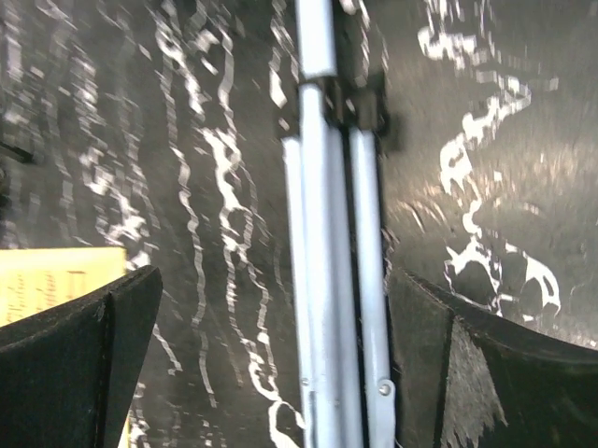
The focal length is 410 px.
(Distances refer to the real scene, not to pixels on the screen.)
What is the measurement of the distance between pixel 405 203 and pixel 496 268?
0.059 m

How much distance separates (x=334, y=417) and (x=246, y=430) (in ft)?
0.318

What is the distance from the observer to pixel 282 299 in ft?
0.881

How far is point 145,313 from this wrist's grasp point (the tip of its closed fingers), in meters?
0.045

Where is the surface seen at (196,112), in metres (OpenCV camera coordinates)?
(-0.077, -0.084, 0.304)

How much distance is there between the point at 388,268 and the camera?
240mm

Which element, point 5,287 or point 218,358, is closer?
point 218,358

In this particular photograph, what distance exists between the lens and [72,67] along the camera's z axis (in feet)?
1.207

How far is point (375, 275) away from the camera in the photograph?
22.7cm

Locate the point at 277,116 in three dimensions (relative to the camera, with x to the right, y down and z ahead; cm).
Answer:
(-1.4, -7.1, 26.8)

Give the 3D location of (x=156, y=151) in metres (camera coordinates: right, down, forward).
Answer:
(-0.113, -0.057, 0.320)

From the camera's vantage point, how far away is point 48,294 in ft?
1.217

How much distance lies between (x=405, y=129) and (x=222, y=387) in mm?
213

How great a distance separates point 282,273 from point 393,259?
0.074 metres

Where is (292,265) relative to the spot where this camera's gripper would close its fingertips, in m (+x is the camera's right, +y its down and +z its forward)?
(0.006, 0.006, 0.093)

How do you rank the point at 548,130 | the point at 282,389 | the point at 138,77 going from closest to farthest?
the point at 548,130 < the point at 282,389 < the point at 138,77

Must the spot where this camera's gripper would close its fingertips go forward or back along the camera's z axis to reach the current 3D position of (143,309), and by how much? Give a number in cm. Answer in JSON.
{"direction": "back", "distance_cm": 1.8}

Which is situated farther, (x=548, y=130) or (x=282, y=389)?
(x=282, y=389)

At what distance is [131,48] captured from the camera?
0.336 m

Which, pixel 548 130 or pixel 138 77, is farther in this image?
pixel 138 77

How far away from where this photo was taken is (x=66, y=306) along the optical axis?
101mm

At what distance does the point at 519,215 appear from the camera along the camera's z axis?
212mm

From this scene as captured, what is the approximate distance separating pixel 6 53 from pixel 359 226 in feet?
1.393

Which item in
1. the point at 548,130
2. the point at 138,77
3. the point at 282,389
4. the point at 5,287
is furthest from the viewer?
the point at 5,287

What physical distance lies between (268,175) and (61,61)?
256 mm

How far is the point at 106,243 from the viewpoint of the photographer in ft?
1.116

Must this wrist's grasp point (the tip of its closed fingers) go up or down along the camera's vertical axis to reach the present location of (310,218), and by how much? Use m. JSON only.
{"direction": "up", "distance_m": 0.022}
